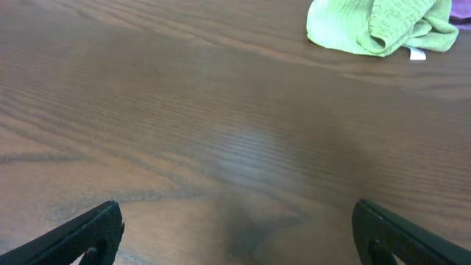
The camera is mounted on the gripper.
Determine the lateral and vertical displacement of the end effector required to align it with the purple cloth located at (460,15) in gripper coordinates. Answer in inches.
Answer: The gripper should go 12.4 in to the right and 3.2 in up.
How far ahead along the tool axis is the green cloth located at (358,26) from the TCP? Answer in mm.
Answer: The green cloth located at (358,26): 276 mm.
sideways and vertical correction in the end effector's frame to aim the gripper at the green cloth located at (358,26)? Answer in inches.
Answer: To line the gripper up with the green cloth located at (358,26) in its own frame, it should move 6.5 in to the right and 2.6 in up.
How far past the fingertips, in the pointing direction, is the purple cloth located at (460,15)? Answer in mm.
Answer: That'd be 301 mm.
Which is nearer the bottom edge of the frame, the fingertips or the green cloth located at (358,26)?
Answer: The fingertips are nearer the bottom of the frame than the green cloth located at (358,26).
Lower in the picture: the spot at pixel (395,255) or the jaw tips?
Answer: In the picture, the spot at pixel (395,255) appears lower than the jaw tips.
